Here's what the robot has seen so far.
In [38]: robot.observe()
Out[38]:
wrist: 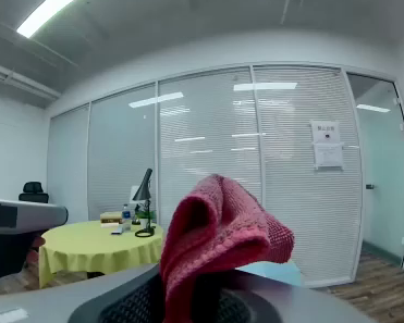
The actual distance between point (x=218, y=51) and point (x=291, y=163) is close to 5.2 feet.
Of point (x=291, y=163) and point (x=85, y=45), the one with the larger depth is point (x=85, y=45).
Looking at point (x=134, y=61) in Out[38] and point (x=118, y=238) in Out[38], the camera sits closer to point (x=118, y=238) in Out[38].
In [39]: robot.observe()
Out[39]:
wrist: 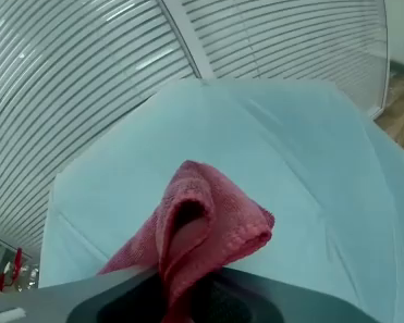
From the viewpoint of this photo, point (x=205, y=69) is 1.3 feet away.
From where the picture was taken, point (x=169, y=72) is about 1.3 feet away.
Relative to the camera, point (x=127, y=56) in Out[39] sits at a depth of 1.1 feet.
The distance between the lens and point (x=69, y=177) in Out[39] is 0.9 feet.
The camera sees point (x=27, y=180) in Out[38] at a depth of 6.6 feet.
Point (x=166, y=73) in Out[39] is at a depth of 1.3 feet.
